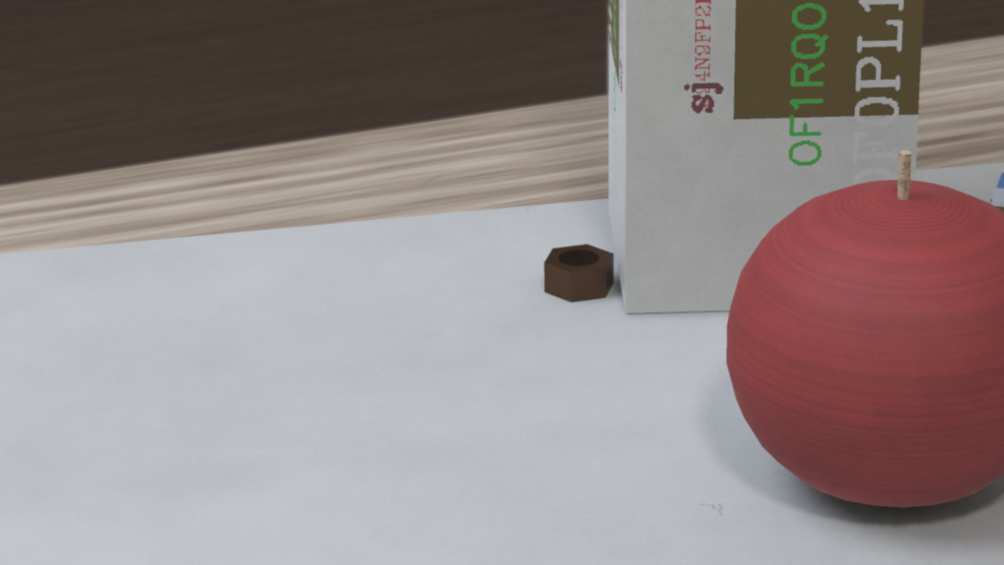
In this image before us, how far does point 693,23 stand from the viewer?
66.0 cm

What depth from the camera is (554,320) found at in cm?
68.9

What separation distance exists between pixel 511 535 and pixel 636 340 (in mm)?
101

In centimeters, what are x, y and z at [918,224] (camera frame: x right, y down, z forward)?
(8.6, -1.2, 57.2)

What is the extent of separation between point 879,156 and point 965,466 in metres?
0.125

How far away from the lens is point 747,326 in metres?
0.582

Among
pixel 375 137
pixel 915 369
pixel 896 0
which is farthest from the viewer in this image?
pixel 375 137

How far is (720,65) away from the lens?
664mm

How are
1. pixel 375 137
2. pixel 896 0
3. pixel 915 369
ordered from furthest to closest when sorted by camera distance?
pixel 375 137, pixel 896 0, pixel 915 369

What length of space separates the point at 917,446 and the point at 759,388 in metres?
0.036

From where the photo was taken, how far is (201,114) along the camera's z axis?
301.0 centimetres

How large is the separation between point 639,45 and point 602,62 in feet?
8.169

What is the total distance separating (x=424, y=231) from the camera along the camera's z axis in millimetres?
743

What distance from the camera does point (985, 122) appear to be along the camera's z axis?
0.812m

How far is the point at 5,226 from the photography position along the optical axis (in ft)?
2.469

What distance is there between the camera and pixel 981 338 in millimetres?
561

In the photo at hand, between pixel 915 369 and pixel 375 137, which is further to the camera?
pixel 375 137

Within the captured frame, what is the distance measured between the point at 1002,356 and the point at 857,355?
0.030 metres

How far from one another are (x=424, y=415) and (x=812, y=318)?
4.47 inches

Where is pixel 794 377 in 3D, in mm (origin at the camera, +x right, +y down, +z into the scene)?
(60, 19, 569)

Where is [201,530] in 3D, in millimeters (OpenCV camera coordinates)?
(-65, 53, 594)

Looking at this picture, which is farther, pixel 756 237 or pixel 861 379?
pixel 756 237
